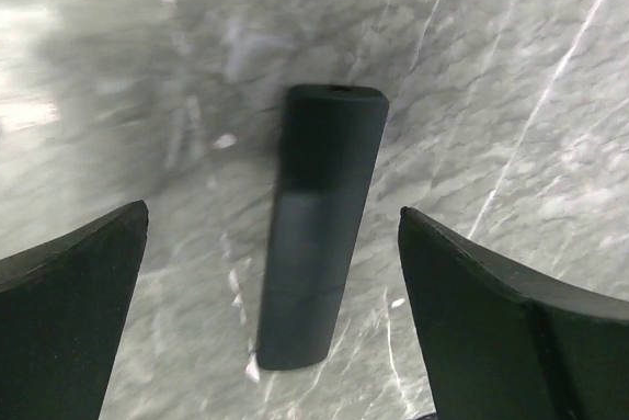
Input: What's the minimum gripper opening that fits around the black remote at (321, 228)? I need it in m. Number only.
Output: 0.040
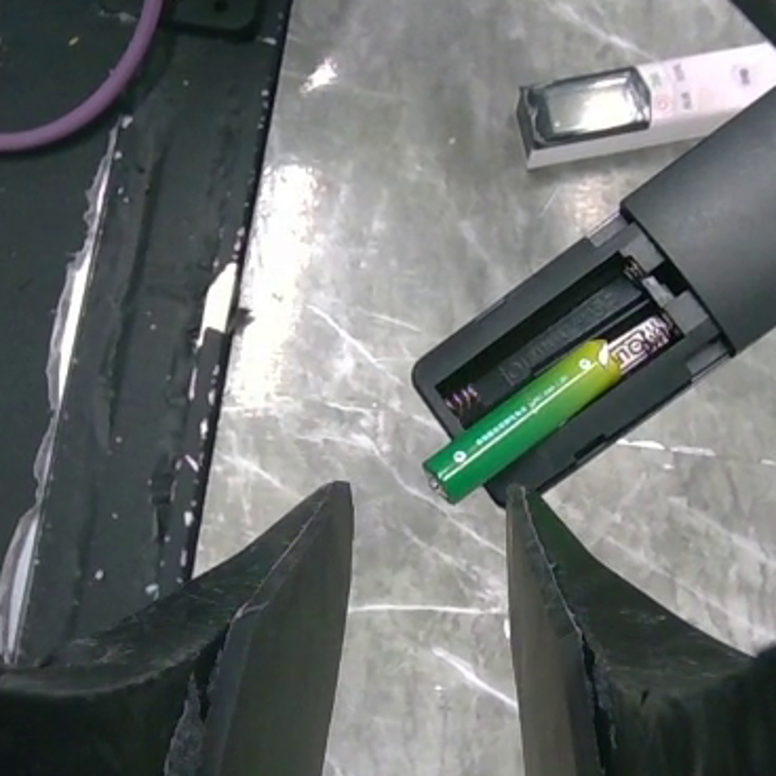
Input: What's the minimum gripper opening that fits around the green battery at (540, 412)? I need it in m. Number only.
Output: 0.010
